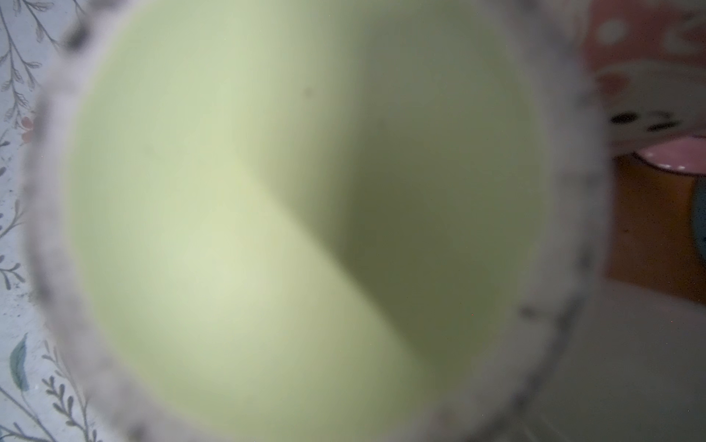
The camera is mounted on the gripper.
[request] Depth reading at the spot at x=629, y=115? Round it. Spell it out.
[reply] six centimetres
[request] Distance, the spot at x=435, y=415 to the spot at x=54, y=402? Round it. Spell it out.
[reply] twenty centimetres
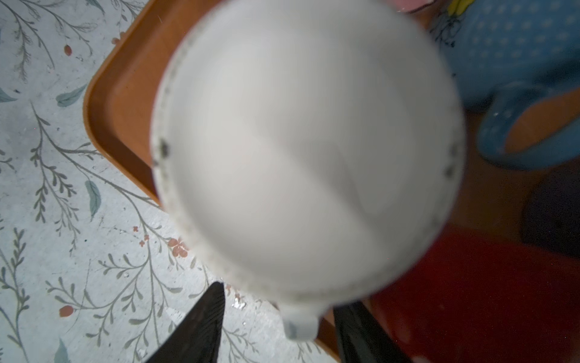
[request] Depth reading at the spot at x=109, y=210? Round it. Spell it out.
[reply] fifteen centimetres
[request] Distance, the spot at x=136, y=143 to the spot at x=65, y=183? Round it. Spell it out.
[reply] six centimetres
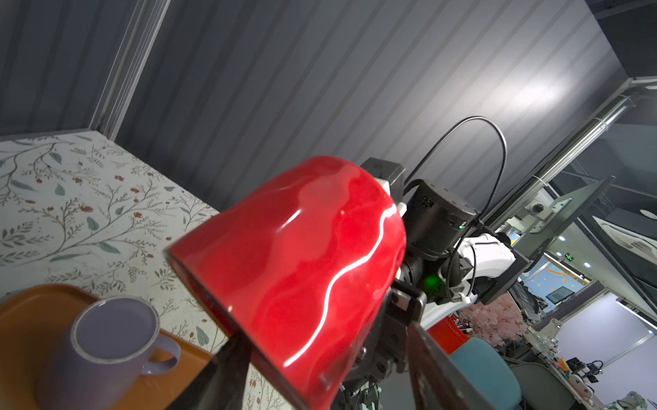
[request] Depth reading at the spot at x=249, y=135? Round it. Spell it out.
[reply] sixty-two centimetres
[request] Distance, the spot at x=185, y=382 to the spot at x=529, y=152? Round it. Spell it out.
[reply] ninety-two centimetres
